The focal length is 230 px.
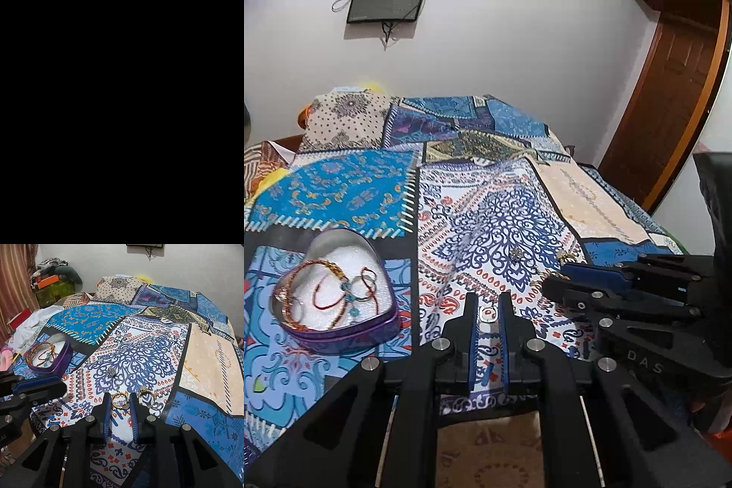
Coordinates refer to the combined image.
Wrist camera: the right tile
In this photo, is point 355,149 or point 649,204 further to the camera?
point 649,204

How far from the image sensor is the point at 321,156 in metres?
0.393

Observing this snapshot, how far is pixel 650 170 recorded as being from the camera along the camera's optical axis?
4.652 feet

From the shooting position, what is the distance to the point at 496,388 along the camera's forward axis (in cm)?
9.9

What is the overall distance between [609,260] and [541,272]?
0.268 feet

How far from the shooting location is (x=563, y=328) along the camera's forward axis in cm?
13.6

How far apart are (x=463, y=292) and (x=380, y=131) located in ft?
1.665

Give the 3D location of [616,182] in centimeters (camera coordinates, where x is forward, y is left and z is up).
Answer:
(182.2, -117.2, 55.8)

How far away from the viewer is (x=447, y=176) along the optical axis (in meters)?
0.309

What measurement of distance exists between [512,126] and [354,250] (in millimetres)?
667

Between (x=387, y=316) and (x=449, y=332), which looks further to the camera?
(x=387, y=316)

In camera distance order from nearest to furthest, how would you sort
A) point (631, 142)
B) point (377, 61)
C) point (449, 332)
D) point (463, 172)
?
1. point (449, 332)
2. point (463, 172)
3. point (377, 61)
4. point (631, 142)

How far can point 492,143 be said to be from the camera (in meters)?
0.483

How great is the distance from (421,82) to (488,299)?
144.4 cm

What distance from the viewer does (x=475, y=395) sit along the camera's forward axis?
0.096 m

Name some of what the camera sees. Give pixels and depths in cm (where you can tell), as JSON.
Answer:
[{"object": "heart tin", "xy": [339, 285], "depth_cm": 14.5}, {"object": "small silver ring", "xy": [487, 313]}]

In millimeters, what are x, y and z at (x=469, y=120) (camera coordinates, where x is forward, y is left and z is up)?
(656, 60, 393)

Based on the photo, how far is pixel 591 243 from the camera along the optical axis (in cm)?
21.9
